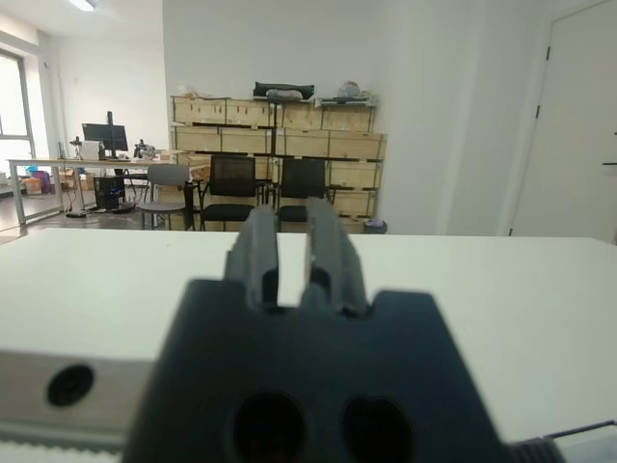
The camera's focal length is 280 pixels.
**I want to know how far the point at <590, 196> is from the camera.**
approximately 1.6 metres

**In this picture, how far from the camera is the point at <574, 256>?**
approximately 0.6 metres

**How far is the point at <362, 215> away from the point at <50, 153>?**
approximately 4.7 metres

**Estimate how far from the lens the point at <194, 201> is.**
approximately 2.4 metres

**The point at <50, 153> is less than 2.4 metres from camera, true? Answer yes or no.**
no

